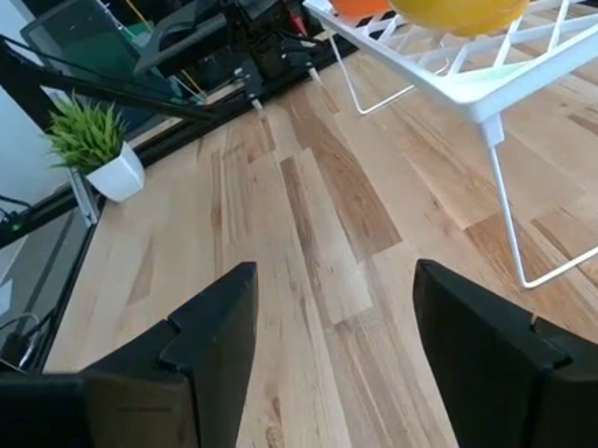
For a straight-on approach to the tray leg near (492,126), what lateral and vertical repositioning does the gripper need first? Answer: right by 8.2 cm and up by 1.5 cm
Tell me whether the jaws would still fall short of the tray leg near (492,126) once pushed 5 cm along their axis. Write 1 for yes and 0 for no. Answer: 1
